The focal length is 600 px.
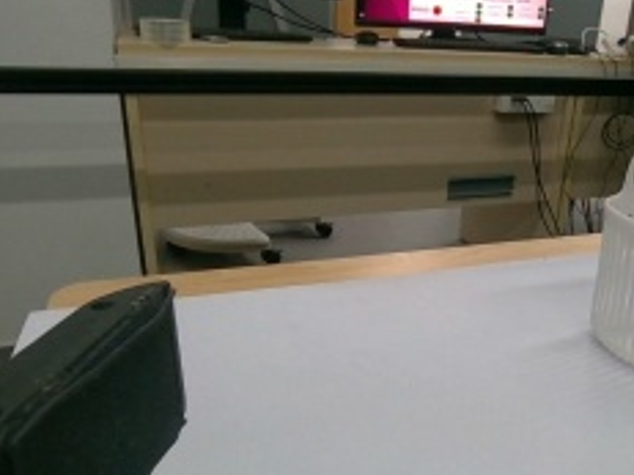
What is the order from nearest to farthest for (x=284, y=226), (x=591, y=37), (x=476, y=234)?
(x=591, y=37) → (x=476, y=234) → (x=284, y=226)

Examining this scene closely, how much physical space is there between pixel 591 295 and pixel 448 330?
0.449 ft

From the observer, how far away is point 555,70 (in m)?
1.528

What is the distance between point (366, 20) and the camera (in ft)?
5.767

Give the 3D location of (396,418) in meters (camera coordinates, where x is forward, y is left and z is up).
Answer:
(0.305, -0.042, -0.095)

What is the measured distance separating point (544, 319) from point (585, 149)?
1447 mm

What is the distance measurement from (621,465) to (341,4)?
174.4cm

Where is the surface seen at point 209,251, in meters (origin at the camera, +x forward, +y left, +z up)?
(2.034, 0.344, -0.048)

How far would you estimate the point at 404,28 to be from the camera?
1.776 meters

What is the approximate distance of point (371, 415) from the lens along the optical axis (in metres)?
0.307

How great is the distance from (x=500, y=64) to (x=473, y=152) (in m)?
0.238

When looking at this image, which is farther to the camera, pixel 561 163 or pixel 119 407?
pixel 561 163

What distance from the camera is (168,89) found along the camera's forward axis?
108.6 cm

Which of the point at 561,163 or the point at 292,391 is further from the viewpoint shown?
the point at 561,163

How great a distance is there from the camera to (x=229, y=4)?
180.0 cm

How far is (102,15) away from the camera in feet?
4.218

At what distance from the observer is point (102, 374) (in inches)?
2.91

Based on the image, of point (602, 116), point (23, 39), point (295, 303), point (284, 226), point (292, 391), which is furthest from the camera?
point (284, 226)

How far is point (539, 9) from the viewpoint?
1802 millimetres

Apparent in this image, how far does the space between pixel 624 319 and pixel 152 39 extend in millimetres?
1235

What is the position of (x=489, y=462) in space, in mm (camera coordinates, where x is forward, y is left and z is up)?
(270, -82, -107)

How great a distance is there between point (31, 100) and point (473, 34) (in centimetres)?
122.0
